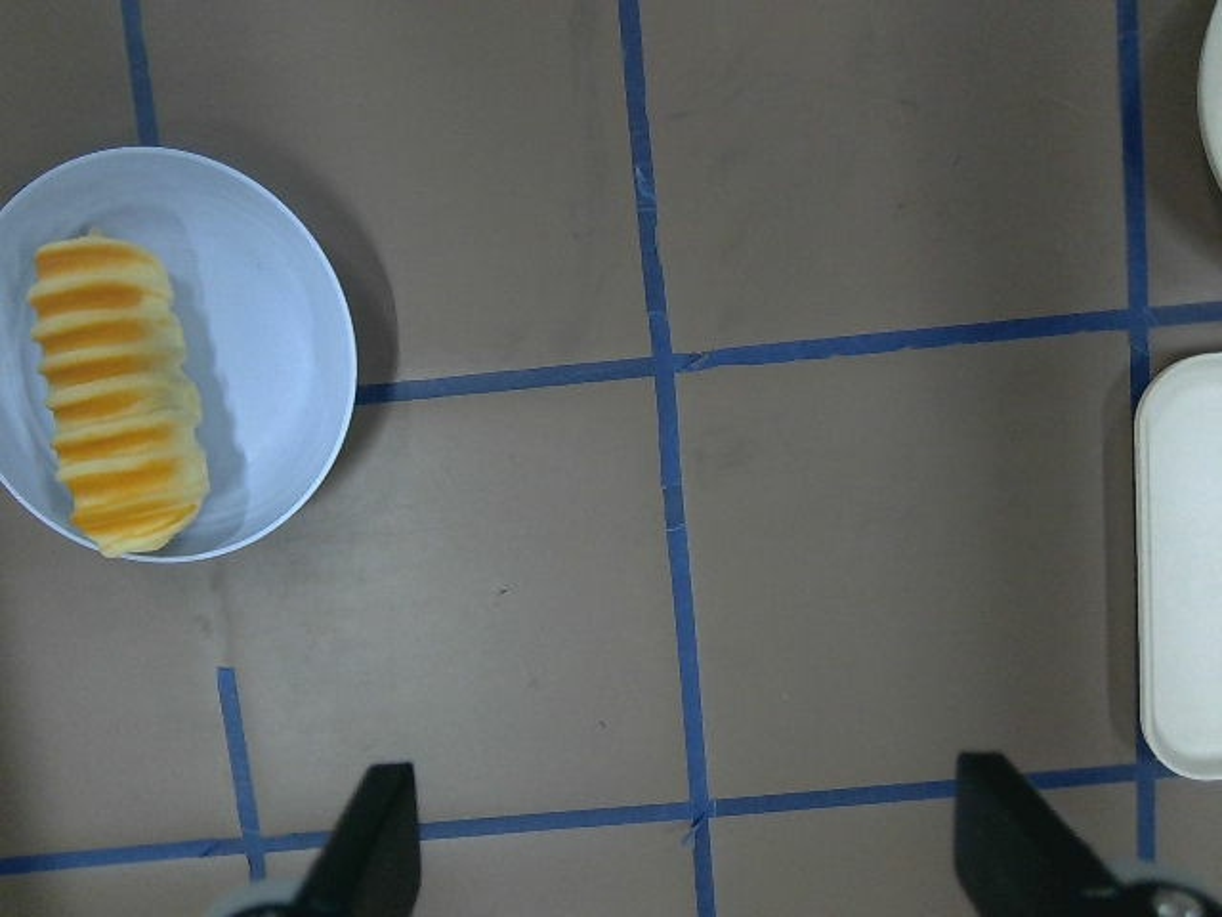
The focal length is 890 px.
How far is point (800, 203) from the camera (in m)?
0.439
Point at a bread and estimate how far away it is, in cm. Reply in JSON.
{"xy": [125, 402], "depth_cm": 41.4}
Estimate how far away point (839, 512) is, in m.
0.458
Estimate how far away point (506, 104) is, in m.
0.436
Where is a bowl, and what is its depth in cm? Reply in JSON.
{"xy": [260, 306], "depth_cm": 45.0}
